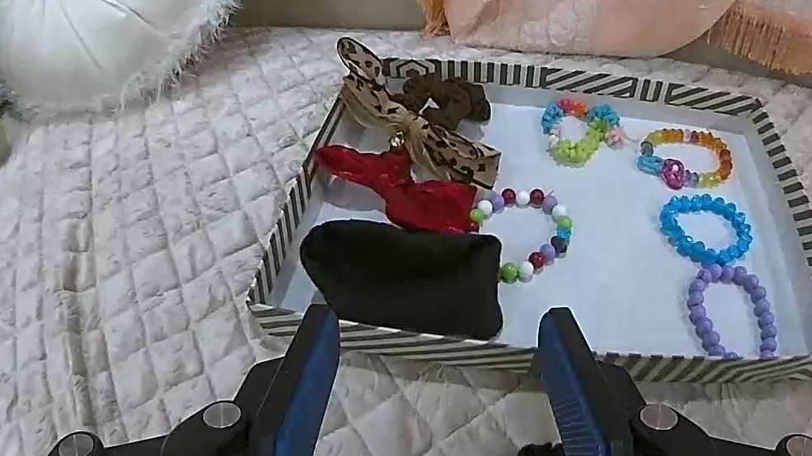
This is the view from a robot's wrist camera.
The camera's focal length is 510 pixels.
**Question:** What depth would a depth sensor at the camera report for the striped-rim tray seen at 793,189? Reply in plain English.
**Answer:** Looks like 292mm.

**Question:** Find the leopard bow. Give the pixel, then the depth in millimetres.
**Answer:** 419,139, 338mm

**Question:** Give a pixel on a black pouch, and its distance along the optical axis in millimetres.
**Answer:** 402,271, 249mm

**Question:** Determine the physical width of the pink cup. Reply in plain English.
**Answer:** This photo doesn't show any pink cup.

